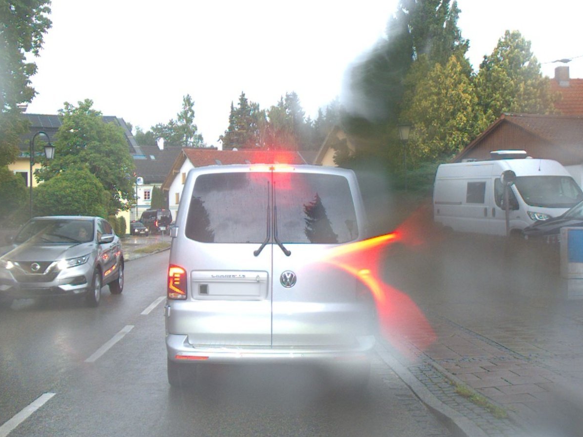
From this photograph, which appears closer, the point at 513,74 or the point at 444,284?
the point at 444,284

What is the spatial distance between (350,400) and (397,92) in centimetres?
2516

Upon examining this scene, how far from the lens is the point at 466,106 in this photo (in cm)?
2797

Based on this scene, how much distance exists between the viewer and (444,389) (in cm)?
707

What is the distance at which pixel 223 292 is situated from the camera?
6.53m

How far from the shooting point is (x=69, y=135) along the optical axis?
52191mm

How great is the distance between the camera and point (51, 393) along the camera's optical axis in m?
6.77

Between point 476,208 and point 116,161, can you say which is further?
point 116,161

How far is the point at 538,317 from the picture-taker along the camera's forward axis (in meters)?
12.2

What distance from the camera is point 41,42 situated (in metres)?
28.5

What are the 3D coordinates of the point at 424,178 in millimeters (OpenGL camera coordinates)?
(4552, 1291, -27350)

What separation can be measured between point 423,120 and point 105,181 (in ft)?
96.8

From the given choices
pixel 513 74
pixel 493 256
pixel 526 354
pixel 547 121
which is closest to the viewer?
pixel 526 354

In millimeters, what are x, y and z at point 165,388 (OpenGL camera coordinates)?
(-1024, -1318, -6423)

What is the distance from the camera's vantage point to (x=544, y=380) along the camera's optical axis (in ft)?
23.4

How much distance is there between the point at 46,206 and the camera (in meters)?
44.4

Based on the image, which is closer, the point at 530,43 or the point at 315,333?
the point at 315,333

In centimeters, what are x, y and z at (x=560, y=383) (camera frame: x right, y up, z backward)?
(232, -136, -694)

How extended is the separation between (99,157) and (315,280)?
47.0 meters

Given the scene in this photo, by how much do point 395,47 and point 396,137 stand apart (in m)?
3.77

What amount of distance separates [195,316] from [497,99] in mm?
23789

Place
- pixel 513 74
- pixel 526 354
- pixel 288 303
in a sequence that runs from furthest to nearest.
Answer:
pixel 513 74
pixel 526 354
pixel 288 303

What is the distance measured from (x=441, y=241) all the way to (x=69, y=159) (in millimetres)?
34932
